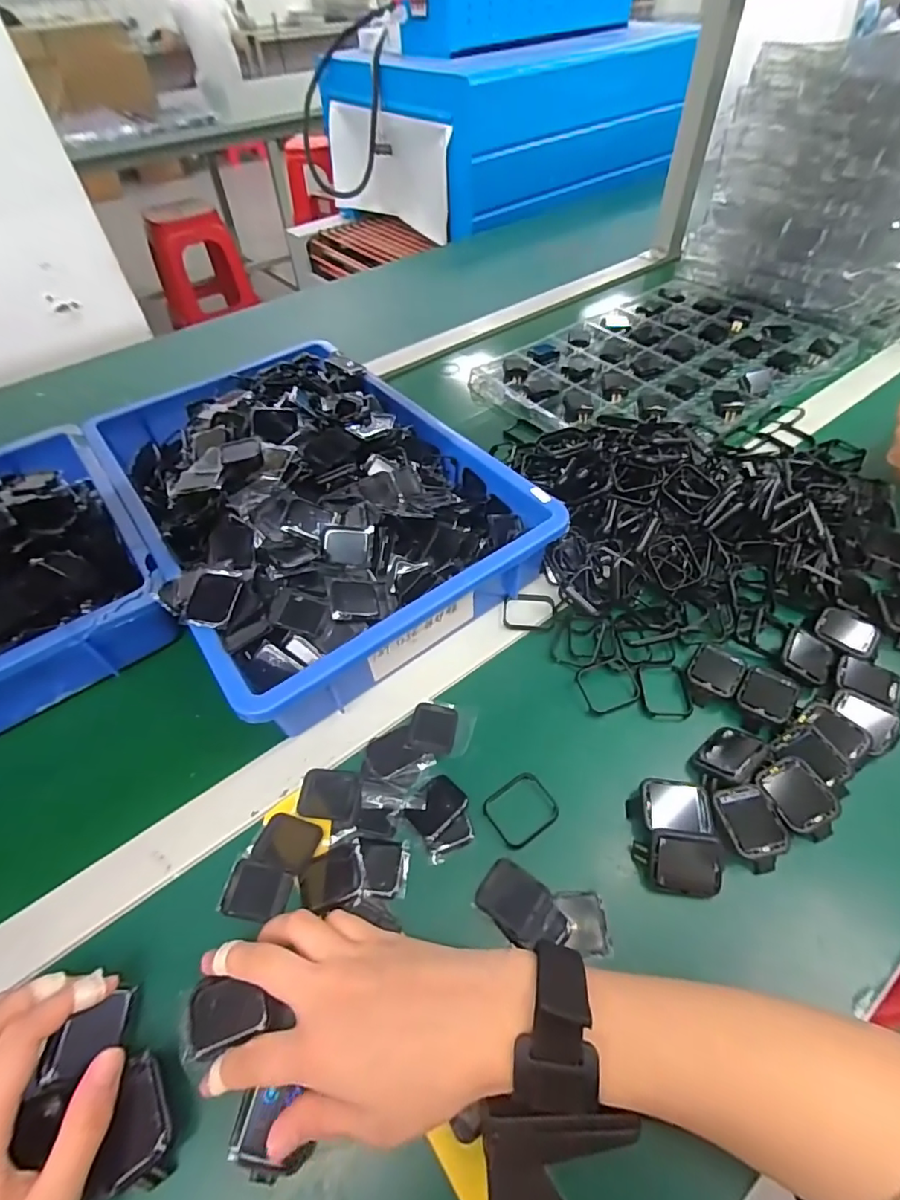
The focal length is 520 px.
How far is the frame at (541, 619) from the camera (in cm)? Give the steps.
Edges: (503, 612), (556, 612)
Real span ~ 4.6 cm
Span in the image = 556 - 503 = 53 px
Distance from the camera = focal length * real span / span in the image = 520 * 4.6 / 53 = 45.1 cm
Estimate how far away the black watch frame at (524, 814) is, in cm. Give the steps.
Edges: (494, 830), (547, 789)
Real span ~ 4.5 cm
Span in the image = sqrt((547 - 494)**2 + (830 - 789)**2) = 67 px
Distance from the camera = focal length * real span / span in the image = 520 * 4.5 / 67 = 34.9 cm
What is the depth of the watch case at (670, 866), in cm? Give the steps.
Edges: (631, 855), (723, 865)
Real span ~ 5.7 cm
Span in the image = sqrt((723 - 631)**2 + (865 - 855)**2) = 93 px
Distance from the camera = focal length * real span / span in the image = 520 * 5.7 / 93 = 31.9 cm
